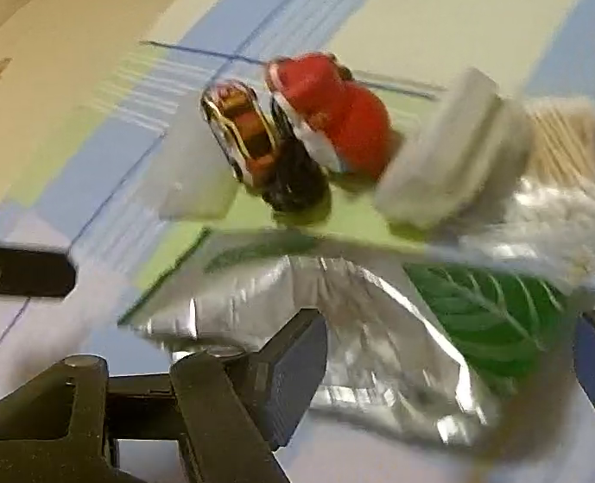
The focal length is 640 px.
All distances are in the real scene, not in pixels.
> Compute the norm of the vector from point [583, 12] to point [304, 101]. Tell me briefly.
Measured point to point, point [583, 12] and point [304, 101] are 17.9cm apart.
> Camera distance of point [544, 474]? Tell me briefly.
The depth of point [544, 474] is 20.8cm.
> how far away is point [583, 12] from the camera in this shot
Tell me briefly.
The z-distance from the camera to point [583, 12] is 33.0cm.
> Camera distance of point [209, 430]? Tell me briefly.
In camera coordinates, point [209, 430] has a depth of 7.9cm.
